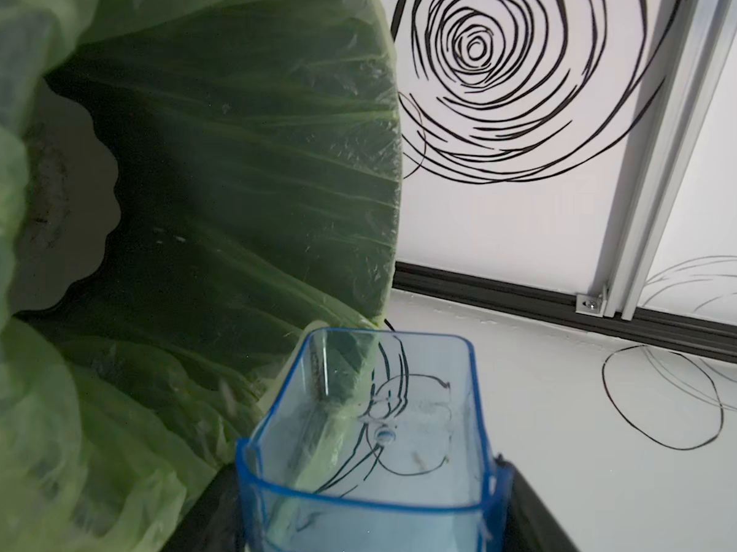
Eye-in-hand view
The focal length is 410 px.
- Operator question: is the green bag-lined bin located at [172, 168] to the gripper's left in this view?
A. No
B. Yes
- B.
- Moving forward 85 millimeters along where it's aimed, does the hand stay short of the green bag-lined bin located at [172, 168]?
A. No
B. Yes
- B.
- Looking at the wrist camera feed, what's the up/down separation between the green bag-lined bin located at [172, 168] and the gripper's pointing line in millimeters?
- 10 millimeters up
